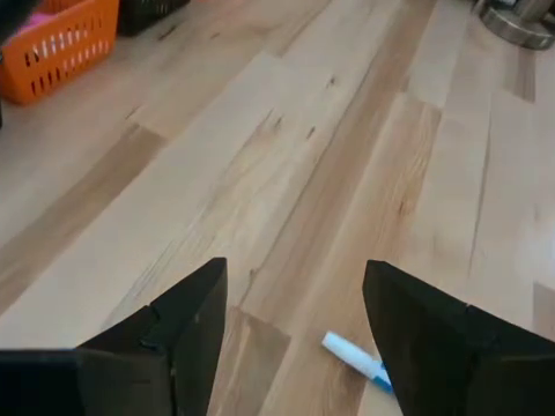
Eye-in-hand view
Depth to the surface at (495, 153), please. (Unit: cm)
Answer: 32.8
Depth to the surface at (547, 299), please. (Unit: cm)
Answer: 24.7
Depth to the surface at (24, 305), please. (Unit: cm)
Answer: 18.0
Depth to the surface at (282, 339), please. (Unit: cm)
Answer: 19.7
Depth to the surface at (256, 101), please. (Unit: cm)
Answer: 30.6
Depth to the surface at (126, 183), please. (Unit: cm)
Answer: 23.4
